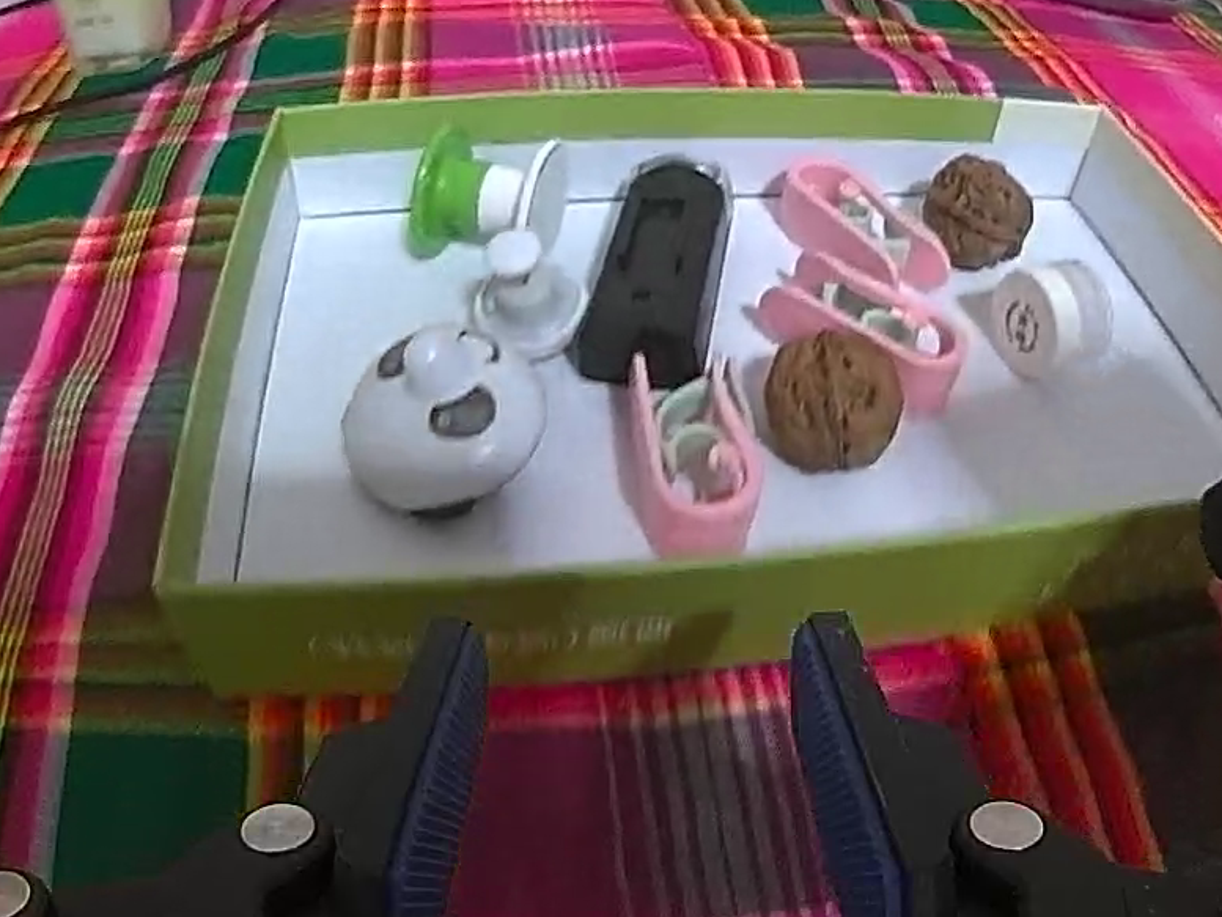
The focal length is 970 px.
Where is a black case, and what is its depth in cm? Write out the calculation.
Pixel: (658, 287)
Edge pixels: (599, 261), (720, 284)
Apparent size = sqrt((720 - 599)^2 + (284 - 261)^2) = 123 px
Real size: about 2.8 cm
Distance = focal length * real size / apparent size = 970 * 2.8 / 123 = 22.1 cm
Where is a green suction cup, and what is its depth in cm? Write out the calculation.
Pixel: (438, 189)
Edge pixels: (441, 253), (456, 128)
Apparent size = sqrt((456 - 441)^2 + (253 - 128)^2) = 126 px
Real size: about 3.1 cm
Distance = focal length * real size / apparent size = 970 * 3.1 / 126 = 23.9 cm
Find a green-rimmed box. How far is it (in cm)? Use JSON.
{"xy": [1188, 276], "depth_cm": 23.1}
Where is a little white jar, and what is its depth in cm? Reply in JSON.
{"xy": [1048, 310], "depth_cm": 21.0}
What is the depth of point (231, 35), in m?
0.342
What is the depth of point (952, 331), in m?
0.211
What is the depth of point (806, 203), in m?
0.243
